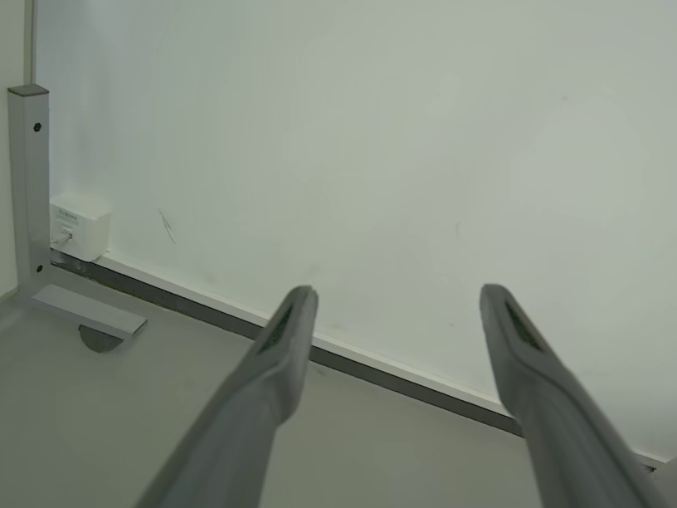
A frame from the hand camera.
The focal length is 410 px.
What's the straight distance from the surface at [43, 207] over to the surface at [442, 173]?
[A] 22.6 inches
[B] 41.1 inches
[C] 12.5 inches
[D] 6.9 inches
[A]

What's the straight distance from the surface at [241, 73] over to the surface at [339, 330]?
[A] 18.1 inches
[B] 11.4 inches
[A]

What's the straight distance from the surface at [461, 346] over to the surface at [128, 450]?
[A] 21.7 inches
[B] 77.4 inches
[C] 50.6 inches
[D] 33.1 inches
[A]

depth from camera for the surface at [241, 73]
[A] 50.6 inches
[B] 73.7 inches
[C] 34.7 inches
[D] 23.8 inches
[D]

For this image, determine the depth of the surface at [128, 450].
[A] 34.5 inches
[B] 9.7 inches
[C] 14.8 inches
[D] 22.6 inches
[D]

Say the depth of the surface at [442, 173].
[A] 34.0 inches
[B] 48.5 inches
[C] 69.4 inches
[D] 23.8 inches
[D]

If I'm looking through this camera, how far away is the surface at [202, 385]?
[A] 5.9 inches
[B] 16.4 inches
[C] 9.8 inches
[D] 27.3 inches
[D]

